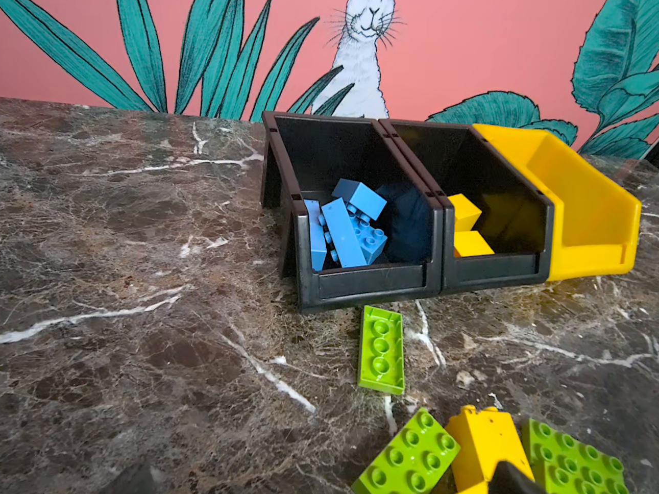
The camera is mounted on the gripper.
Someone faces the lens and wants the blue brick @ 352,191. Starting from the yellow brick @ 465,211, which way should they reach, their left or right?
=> right
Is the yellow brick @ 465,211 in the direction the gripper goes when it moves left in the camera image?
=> no
